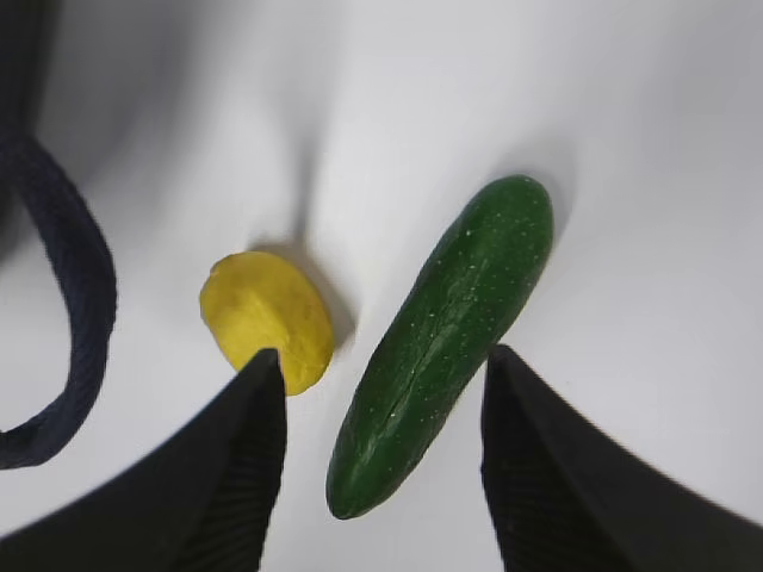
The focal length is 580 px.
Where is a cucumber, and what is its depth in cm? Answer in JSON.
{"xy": [446, 335], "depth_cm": 23.1}
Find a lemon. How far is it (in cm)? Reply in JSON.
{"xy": [266, 316], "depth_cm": 24.1}
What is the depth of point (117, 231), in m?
0.289
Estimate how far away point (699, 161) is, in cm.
23.6
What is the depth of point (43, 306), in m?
0.308
